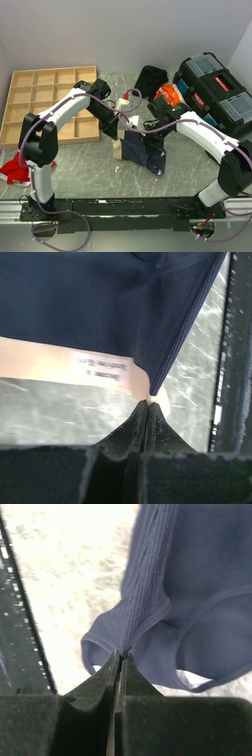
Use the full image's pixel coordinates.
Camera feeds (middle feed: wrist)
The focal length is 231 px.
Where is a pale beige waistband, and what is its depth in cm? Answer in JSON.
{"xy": [3, 357], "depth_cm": 20.4}
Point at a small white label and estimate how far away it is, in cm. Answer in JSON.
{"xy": [100, 369], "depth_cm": 24.7}
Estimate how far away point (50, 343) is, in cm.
21.9
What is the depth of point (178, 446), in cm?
8.0
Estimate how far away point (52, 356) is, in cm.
22.3
